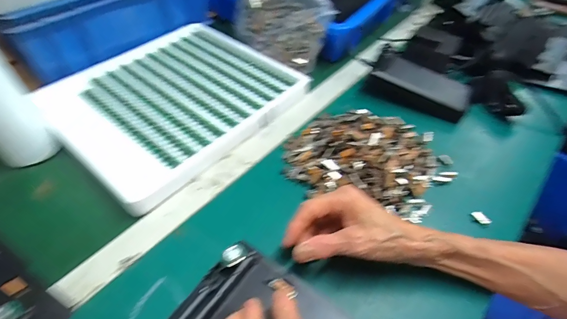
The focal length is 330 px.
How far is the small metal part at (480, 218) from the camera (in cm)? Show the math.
Edges: (473, 211), (488, 224)
Physical size ≈ 2.3 cm
Size in the image = √((488 - 473)² + (224 - 211)²) = 20 px
Distance from the camera = focal length × physical size / size in the image = 330 × 2.3 / 20 = 37.9 cm
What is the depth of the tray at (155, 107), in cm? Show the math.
Edges: (123, 208), (306, 75)
Physical size ≈ 35.1 cm
Size in the image = √((306 - 123)² + (208 - 75)²) = 226 px
Distance from the camera = focal length × physical size / size in the image = 330 × 35.1 / 226 = 51.3 cm
